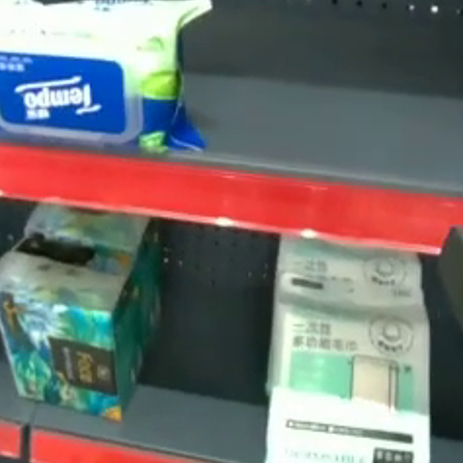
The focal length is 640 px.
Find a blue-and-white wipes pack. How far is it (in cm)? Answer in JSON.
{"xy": [63, 65], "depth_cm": 41.9}
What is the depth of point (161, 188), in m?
0.46
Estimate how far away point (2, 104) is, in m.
0.45
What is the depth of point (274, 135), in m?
0.48
